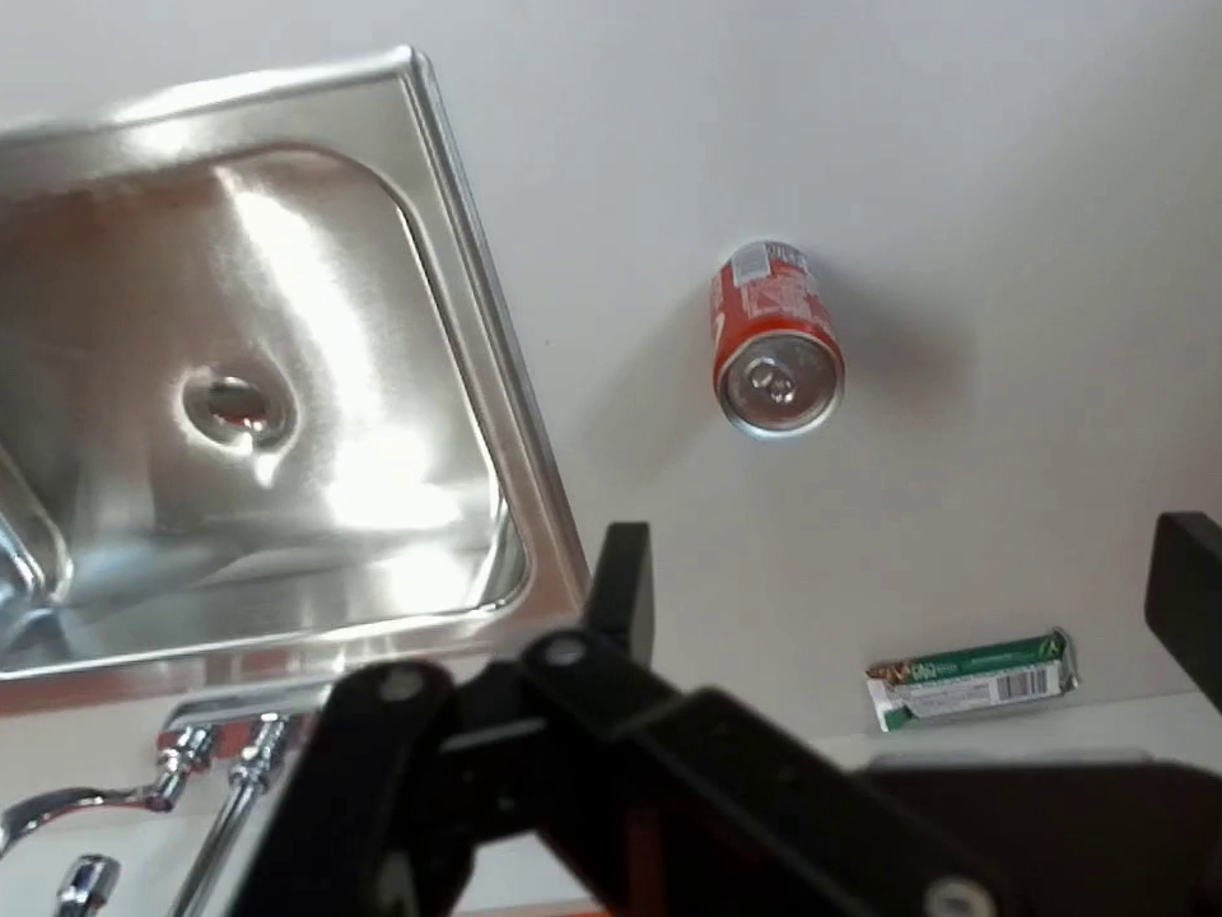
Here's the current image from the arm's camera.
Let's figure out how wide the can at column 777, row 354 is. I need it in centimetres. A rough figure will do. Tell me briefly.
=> Just about 5 centimeters.
